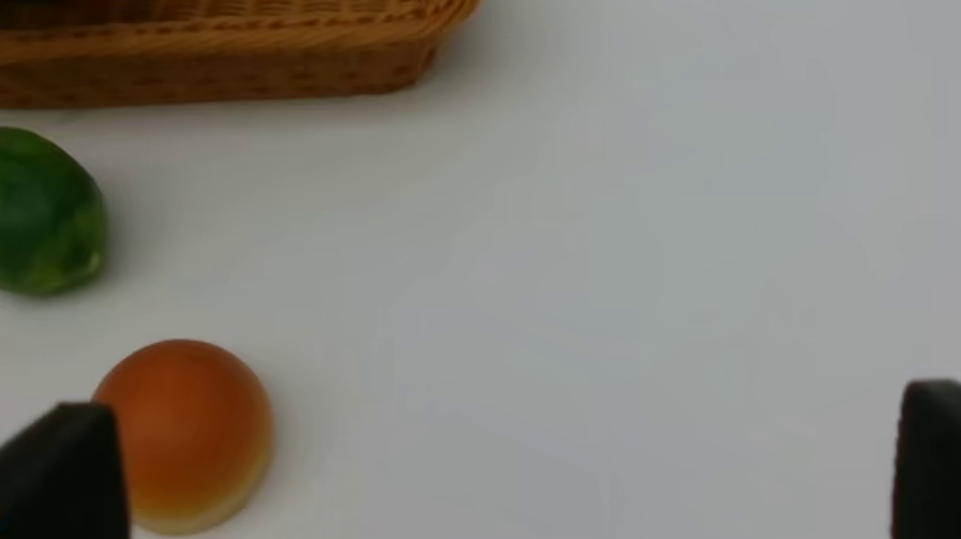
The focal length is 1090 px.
(1) What side-to-side motion aligns the claw with the green fruit near (13, 211)? (Unit: millimeters) No need to be exact.
Solution: 179 mm left
(2) How far in front of the end effector tip, along its axis, is the green fruit near (13, 211)? (Unit: millimeters) No need to be exact.
Solution: 304 mm
(3) Distance from the jaw tips to the red-orange peach-like fruit near (184, 432) along the approach axis? (Unit: millimeters) No need to be exact.
Solution: 215 mm
